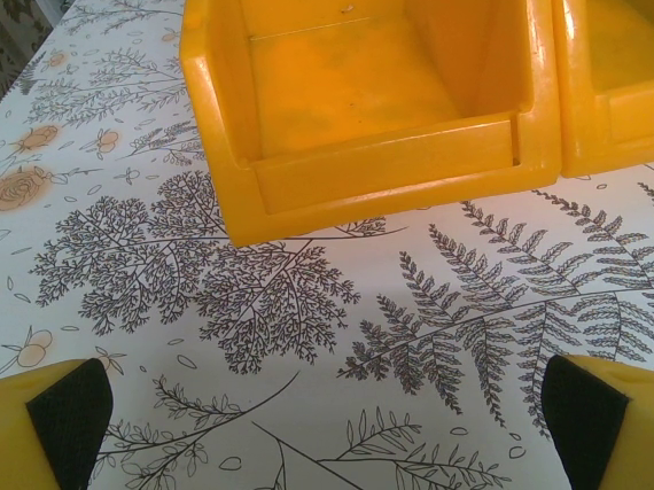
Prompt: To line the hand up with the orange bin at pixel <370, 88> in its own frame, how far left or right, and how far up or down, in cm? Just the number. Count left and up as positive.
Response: -2.7, 2.8

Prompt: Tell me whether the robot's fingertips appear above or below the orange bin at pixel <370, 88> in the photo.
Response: below

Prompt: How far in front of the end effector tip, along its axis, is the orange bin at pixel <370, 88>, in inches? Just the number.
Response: 7.0

